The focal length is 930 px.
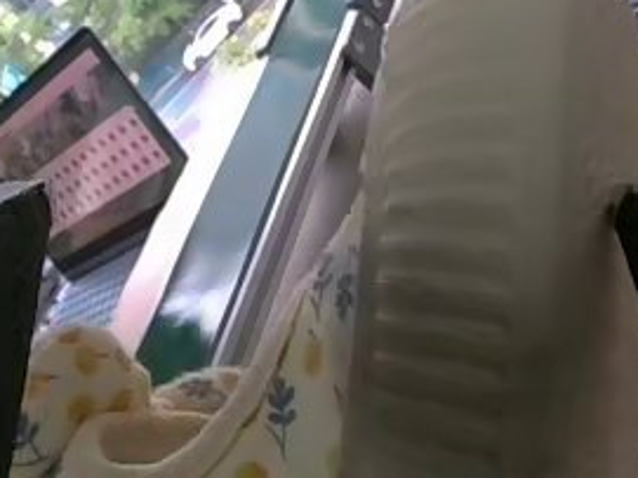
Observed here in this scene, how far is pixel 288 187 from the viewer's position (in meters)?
0.594

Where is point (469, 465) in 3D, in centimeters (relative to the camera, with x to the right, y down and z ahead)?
(1.4, 2.1, 9.1)

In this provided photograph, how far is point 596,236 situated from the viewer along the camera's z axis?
10.0cm

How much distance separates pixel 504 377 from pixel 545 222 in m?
0.016

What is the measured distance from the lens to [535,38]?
102mm

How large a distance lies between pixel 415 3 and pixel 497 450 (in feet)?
0.180

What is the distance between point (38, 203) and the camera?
105 mm

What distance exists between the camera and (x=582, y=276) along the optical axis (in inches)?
3.77

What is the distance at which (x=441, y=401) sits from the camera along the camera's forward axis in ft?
0.303

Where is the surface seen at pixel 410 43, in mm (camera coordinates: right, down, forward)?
(11, -23, 109)

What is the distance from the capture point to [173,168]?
2.987 ft

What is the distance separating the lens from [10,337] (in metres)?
0.090

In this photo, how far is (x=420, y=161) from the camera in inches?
3.95

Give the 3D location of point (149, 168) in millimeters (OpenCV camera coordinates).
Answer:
(-169, -71, 920)
